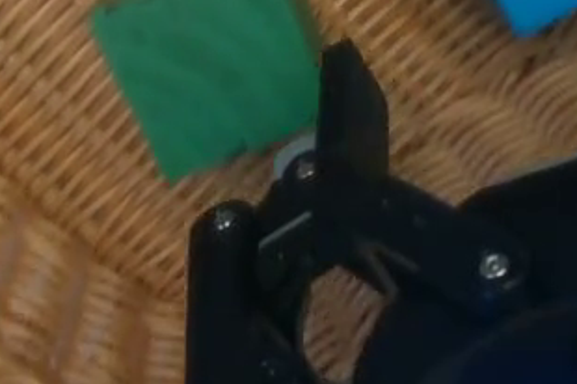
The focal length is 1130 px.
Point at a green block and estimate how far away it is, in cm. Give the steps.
Location: (211, 43)
Endpoints: (125, 95), (312, 17)
Size in pixels = sqrt((312 - 125)^2 + (95 - 17)^2) = 203 px
Physical size ≈ 5.2 cm
Depth = focal length * physical size / size in pixels = 1130 * 5.2 / 203 = 28.9 cm
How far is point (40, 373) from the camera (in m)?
0.325
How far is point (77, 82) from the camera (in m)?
0.341
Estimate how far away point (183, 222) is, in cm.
35.5
